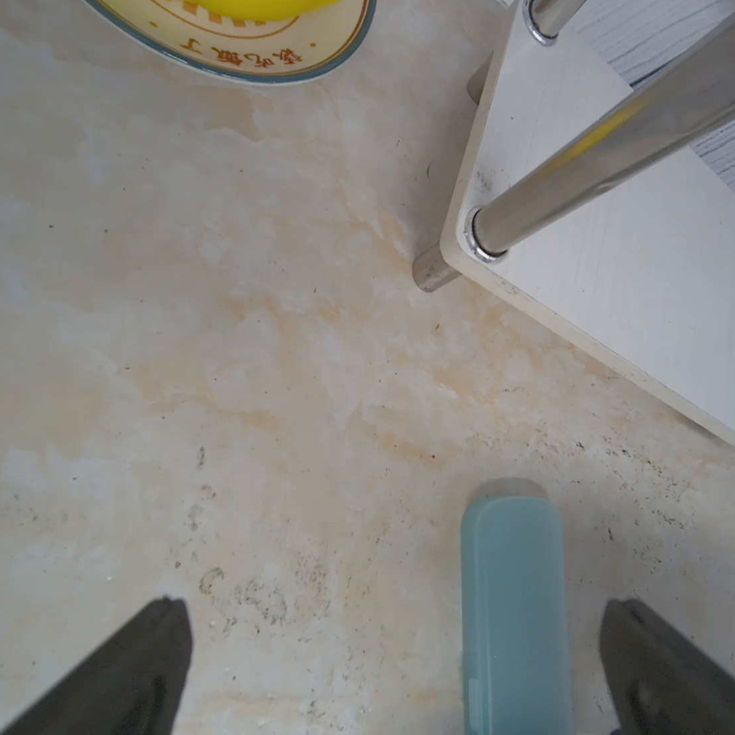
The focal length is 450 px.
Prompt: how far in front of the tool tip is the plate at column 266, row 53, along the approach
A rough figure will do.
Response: 10 inches

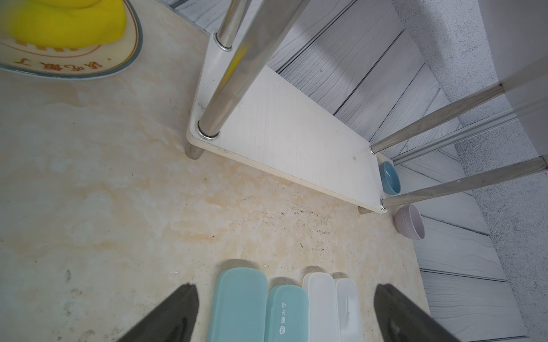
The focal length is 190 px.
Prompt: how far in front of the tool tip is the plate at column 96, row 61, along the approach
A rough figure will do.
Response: 8 inches

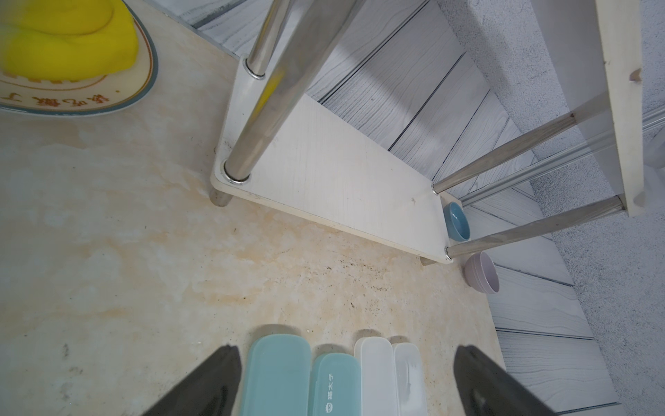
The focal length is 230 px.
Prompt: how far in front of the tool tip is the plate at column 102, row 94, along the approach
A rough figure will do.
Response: 8 inches

